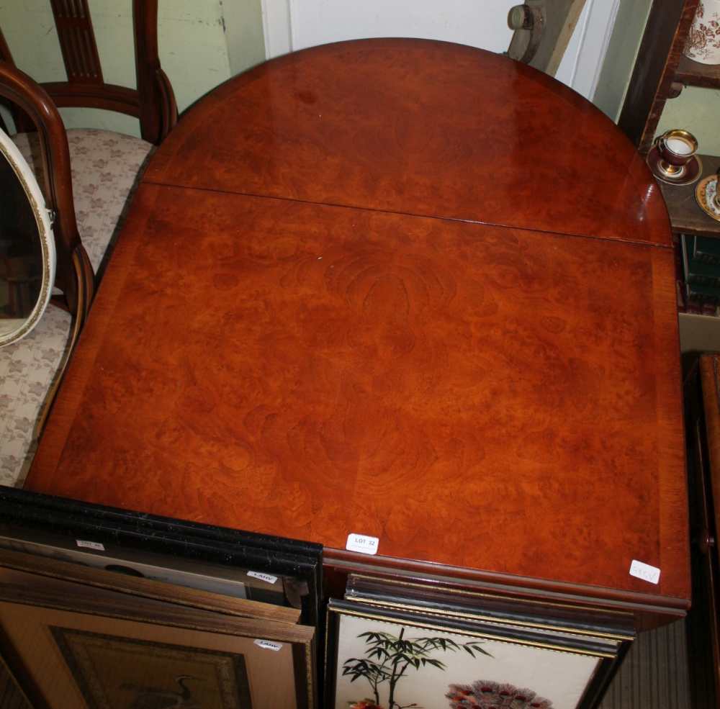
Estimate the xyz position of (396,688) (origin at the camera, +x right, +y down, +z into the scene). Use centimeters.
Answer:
(6, 58, 131)

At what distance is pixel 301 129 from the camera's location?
5.15ft

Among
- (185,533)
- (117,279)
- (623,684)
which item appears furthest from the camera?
(623,684)

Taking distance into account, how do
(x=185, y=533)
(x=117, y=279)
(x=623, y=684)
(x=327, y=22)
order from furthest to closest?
(x=327, y=22)
(x=623, y=684)
(x=117, y=279)
(x=185, y=533)

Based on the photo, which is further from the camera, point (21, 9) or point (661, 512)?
point (21, 9)

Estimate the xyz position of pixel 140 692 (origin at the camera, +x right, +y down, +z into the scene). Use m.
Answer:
(-0.39, 0.60, 1.35)

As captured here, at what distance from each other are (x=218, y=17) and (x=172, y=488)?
1.34 metres

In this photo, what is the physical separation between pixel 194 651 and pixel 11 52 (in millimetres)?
1654

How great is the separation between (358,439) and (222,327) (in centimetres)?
31

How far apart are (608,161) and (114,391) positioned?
1.05m

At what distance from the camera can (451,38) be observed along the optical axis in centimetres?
212

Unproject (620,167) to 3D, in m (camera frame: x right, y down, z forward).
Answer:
(0.52, -0.38, 1.53)

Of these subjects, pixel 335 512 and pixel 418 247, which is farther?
pixel 418 247

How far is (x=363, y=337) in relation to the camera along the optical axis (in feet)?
4.13

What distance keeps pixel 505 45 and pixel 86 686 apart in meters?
1.87

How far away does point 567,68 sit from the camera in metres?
2.17

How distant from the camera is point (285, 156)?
4.98 feet

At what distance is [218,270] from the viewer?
4.38 ft

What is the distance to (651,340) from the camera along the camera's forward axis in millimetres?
1271

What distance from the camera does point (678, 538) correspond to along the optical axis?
3.56 feet

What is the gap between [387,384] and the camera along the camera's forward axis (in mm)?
1203

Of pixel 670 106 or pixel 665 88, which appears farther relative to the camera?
pixel 670 106

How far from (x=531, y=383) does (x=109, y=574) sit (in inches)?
27.4
